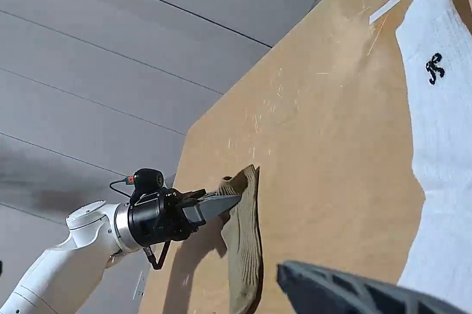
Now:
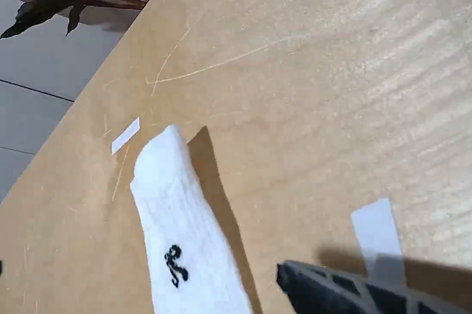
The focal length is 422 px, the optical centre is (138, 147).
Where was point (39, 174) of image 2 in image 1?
[277, 60]
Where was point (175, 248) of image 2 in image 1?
[437, 55]
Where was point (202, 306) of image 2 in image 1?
[454, 87]
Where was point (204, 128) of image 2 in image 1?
out of view
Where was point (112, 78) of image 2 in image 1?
out of view
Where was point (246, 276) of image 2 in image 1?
out of view
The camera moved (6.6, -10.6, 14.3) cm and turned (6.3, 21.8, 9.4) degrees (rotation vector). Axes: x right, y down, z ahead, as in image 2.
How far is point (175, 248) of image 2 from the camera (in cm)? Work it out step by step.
Same point in image 1: (437, 55)
Lens distortion: too large to triangulate
Depth by eye ≈ 20.5 cm
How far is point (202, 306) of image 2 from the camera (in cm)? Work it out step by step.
Same point in image 1: (454, 87)
Lens distortion: too large to triangulate
Depth by eye ≈ 18.9 cm
